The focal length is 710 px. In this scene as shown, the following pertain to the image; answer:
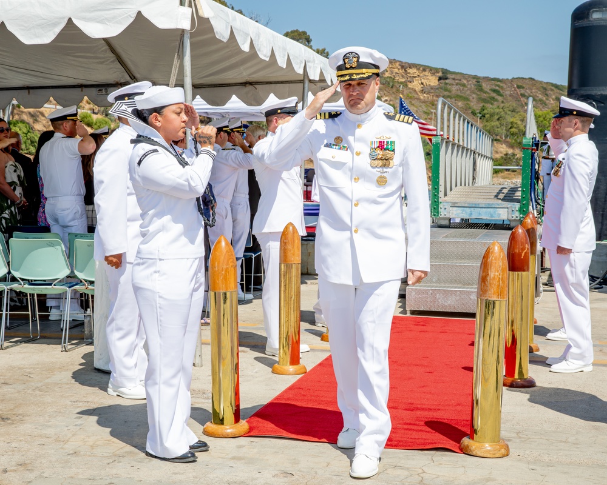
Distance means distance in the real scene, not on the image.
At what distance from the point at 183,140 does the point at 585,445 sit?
13.9ft

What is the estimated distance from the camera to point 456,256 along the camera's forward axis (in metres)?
8.95

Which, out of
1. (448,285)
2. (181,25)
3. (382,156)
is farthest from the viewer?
(448,285)

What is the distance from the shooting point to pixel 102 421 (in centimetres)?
480

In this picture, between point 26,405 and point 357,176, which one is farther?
point 26,405

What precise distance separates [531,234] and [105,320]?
12.9 ft

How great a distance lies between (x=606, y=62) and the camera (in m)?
12.0

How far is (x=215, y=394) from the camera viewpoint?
446 centimetres

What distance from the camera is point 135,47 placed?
9422 millimetres

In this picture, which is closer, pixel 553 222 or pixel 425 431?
pixel 425 431

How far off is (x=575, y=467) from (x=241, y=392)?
253 centimetres

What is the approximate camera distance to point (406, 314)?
880 cm

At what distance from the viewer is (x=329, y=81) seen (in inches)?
425

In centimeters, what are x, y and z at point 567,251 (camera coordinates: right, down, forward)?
(226, 8, 610)

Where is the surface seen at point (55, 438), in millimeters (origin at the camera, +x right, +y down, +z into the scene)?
(-1536, 1216, 4426)

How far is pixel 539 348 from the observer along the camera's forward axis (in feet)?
23.4

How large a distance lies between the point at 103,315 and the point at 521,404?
340cm

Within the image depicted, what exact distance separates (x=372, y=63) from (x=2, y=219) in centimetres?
616

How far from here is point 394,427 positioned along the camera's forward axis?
4.62 metres

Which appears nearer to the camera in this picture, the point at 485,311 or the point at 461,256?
the point at 485,311

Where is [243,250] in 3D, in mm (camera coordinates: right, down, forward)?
(-853, 107, 10094)

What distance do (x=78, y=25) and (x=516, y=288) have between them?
4362mm

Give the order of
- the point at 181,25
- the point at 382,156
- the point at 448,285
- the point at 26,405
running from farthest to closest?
1. the point at 448,285
2. the point at 181,25
3. the point at 26,405
4. the point at 382,156
